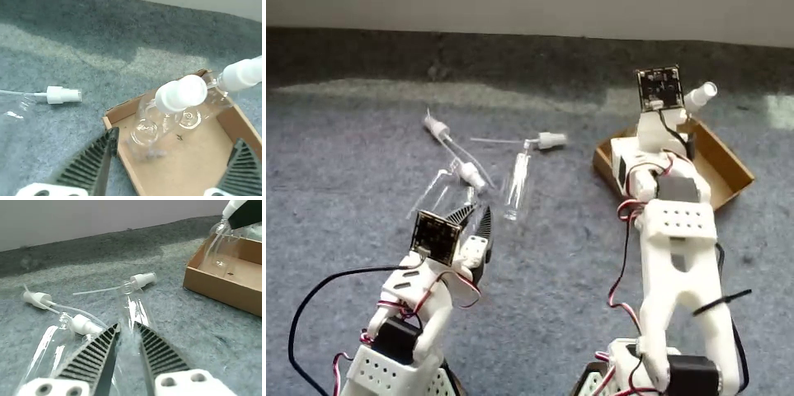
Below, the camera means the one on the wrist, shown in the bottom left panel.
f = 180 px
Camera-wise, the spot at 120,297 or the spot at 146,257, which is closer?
The spot at 120,297.

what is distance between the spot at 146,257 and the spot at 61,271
About 0.167 m.

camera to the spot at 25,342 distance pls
About 0.231 m.

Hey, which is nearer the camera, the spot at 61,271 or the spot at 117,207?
The spot at 61,271.

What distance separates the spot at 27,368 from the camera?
About 0.206 m.

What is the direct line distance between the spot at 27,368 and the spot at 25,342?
About 0.037 m.

